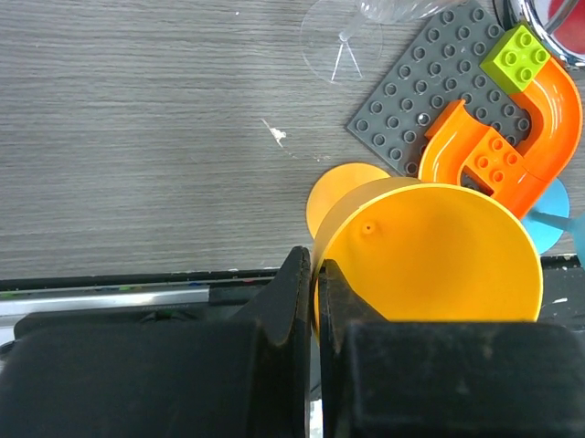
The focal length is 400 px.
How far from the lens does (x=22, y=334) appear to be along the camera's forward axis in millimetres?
288

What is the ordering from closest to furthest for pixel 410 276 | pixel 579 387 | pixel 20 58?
pixel 579 387
pixel 410 276
pixel 20 58

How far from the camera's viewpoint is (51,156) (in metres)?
0.275

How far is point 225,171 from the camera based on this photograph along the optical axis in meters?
0.285

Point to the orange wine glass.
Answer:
[432, 250]

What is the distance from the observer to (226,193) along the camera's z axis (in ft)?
0.945

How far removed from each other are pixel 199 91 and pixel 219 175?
58 mm

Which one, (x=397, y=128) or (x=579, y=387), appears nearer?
(x=579, y=387)

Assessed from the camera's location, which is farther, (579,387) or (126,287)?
(126,287)

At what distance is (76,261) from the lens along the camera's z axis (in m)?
0.289

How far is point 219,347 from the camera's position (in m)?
0.037

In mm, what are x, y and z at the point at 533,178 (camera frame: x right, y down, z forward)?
(178, -30, 277)

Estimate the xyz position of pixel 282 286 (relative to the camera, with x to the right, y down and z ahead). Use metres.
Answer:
(-0.002, 0.019, 0.111)

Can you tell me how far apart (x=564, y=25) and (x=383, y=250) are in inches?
8.97

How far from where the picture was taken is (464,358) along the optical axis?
32 mm

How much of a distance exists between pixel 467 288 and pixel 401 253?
35mm

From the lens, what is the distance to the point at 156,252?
0.292 meters

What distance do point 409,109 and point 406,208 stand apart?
0.408ft
